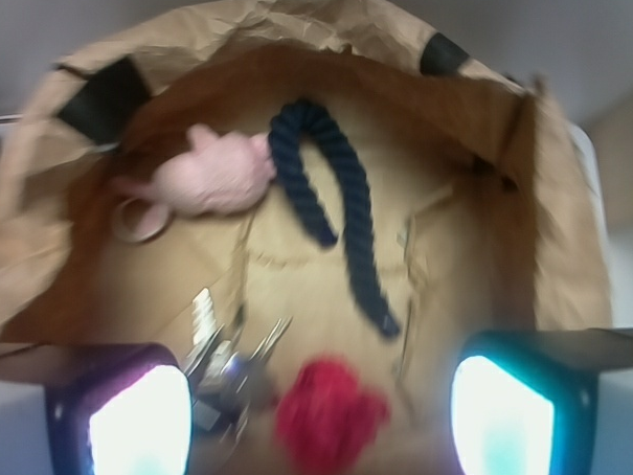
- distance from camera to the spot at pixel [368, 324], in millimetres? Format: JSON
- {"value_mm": 211}
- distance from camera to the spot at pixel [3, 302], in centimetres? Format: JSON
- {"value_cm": 10.8}
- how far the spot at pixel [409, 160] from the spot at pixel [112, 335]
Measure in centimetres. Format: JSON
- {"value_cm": 21.6}
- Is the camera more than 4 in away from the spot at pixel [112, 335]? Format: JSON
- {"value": true}
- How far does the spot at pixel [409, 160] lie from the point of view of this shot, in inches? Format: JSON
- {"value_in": 8.9}
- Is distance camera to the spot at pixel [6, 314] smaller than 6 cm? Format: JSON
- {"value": false}
